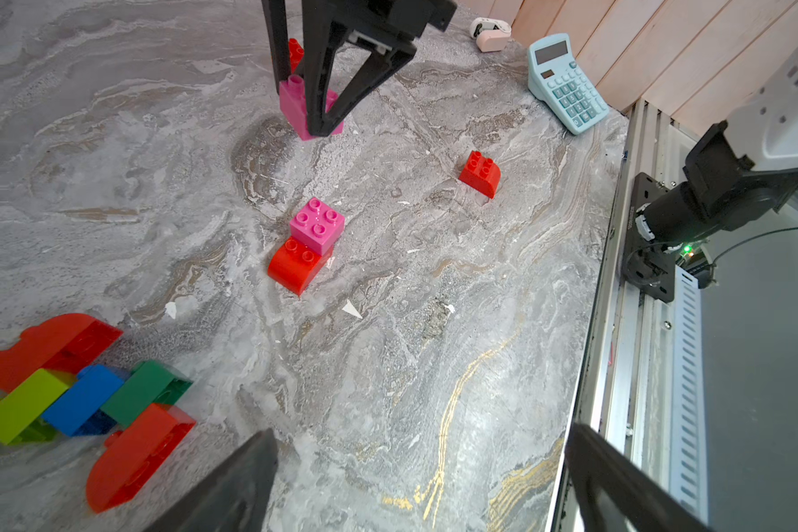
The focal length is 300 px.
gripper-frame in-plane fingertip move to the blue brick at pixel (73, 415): 19.2 cm left, 5.3 cm down
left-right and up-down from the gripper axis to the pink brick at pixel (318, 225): 8.2 cm left, 1.0 cm up
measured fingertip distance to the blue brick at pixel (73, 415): 20.6 cm
